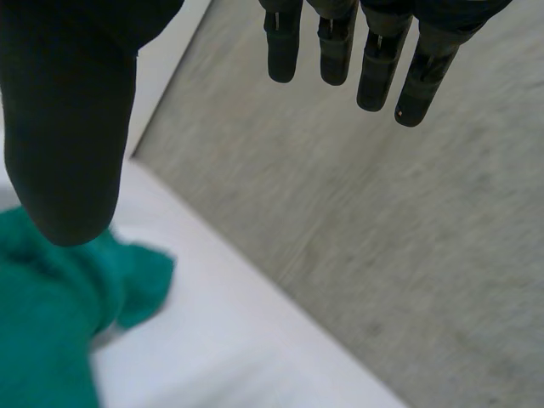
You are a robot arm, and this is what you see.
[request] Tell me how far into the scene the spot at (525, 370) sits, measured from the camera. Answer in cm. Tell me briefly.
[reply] Roughly 51.4 centimetres.
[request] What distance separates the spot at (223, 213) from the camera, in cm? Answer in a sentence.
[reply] Its depth is about 81.4 centimetres.
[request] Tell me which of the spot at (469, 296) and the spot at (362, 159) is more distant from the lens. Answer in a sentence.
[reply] I think the spot at (362, 159).
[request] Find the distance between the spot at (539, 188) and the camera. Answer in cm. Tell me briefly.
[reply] Roughly 52.6 centimetres.
